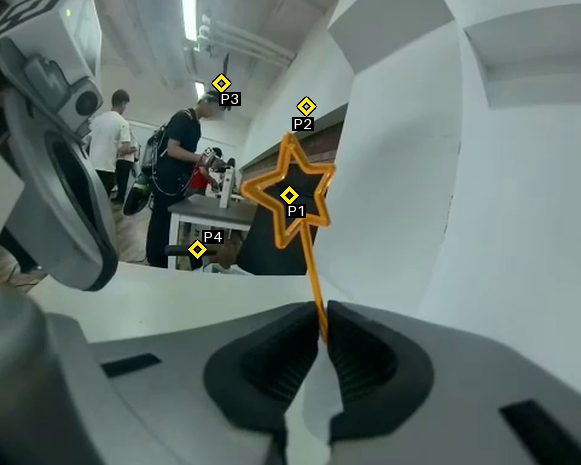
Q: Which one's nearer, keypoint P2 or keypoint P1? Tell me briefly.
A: Closer: keypoint P1
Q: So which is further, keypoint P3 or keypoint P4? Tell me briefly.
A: Looks like keypoint P3.
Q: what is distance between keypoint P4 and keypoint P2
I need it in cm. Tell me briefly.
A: Around 108.3cm.
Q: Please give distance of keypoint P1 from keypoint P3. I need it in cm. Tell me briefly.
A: 400.7cm or so.
